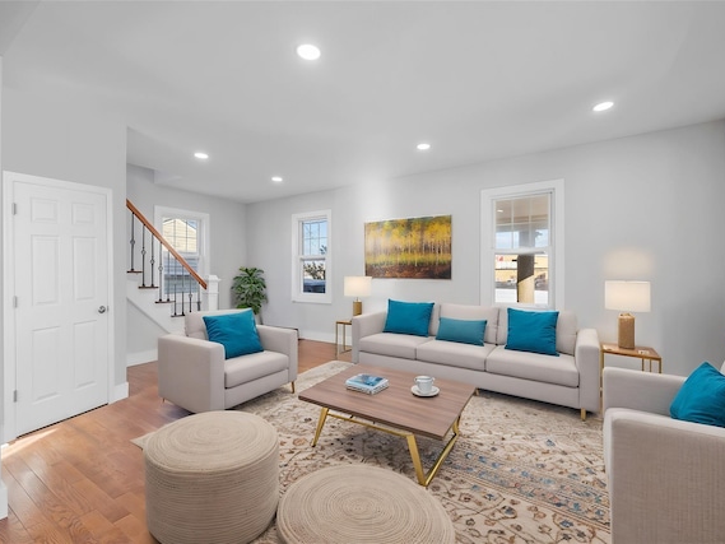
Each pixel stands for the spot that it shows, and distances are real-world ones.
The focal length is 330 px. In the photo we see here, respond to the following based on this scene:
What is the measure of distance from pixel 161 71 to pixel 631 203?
14.5 feet

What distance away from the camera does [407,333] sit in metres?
4.11

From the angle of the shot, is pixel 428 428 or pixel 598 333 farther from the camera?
pixel 598 333

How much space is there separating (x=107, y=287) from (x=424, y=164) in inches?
149

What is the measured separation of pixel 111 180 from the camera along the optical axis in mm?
3207

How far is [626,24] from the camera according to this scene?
1857 mm

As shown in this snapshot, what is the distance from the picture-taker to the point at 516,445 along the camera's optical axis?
2362mm

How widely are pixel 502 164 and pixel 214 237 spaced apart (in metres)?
4.92

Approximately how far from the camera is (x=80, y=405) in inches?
118

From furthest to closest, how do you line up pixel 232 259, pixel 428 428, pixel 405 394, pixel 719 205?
pixel 232 259, pixel 719 205, pixel 405 394, pixel 428 428

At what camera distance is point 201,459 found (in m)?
1.54

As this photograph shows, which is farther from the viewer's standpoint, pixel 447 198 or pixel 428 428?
pixel 447 198

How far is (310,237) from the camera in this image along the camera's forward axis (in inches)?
241

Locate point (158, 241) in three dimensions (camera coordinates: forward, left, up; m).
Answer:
(5.01, 3.01, 0.45)

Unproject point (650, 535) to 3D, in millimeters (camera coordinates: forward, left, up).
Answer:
(1306, -1162, -1063)

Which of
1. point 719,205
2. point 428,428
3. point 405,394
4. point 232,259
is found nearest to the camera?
point 428,428

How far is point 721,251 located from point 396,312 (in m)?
3.28

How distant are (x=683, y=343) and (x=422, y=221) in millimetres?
3141

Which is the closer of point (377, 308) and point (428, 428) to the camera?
point (428, 428)

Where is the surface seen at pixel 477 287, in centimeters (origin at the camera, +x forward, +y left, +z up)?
(433, -151, -20)

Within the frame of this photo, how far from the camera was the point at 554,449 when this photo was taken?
2302 millimetres

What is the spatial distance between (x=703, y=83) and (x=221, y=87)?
12.0ft

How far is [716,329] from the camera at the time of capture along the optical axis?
3.07 meters
